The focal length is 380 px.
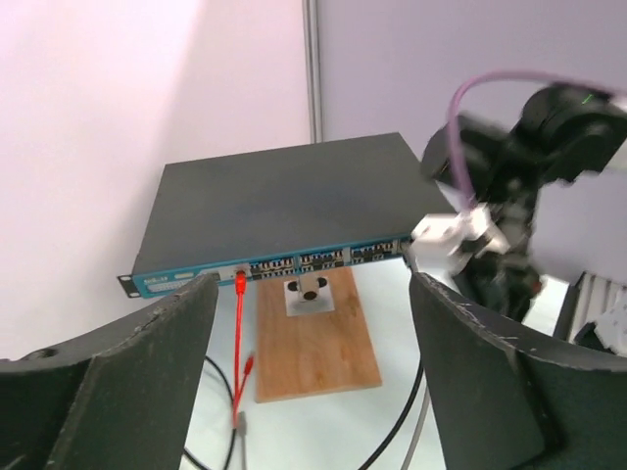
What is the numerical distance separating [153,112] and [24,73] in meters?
0.20

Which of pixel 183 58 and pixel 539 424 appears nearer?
pixel 539 424

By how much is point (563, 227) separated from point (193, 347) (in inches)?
36.63

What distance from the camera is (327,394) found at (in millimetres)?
666

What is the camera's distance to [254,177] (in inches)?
25.20

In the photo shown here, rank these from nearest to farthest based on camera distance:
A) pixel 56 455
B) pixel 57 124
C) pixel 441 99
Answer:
pixel 56 455
pixel 57 124
pixel 441 99

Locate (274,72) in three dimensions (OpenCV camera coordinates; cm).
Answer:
(-9.8, -38.4, 88.7)

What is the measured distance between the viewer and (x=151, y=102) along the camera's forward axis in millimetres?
664

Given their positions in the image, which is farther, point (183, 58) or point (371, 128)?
point (371, 128)

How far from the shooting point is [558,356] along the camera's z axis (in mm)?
71

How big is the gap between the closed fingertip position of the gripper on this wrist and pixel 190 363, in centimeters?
5.4

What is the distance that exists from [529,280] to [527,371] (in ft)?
1.16

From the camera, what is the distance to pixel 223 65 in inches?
30.03

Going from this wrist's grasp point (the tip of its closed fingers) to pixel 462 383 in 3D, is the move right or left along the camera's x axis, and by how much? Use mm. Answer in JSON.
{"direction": "right", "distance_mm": 39}

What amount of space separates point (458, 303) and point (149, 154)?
27.63 inches

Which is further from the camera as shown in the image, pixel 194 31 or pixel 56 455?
pixel 194 31

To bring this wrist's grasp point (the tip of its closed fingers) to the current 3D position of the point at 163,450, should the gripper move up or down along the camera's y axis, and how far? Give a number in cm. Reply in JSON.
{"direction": "down", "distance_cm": 3.6}

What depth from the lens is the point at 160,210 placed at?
58.6cm

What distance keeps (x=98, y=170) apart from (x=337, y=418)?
1.873 feet

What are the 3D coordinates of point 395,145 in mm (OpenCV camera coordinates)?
(143, -169, 697)

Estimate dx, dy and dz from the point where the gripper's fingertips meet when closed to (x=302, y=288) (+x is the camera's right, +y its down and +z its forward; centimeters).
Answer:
(-2.7, 8.0, 59.6)

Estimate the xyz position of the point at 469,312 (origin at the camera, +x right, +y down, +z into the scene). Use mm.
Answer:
(41, 20, 103)

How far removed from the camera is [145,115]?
66.3 cm

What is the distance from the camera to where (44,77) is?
523 mm

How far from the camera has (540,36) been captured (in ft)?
2.23

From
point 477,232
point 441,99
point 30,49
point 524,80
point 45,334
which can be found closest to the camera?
point 477,232

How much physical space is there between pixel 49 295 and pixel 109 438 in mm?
692
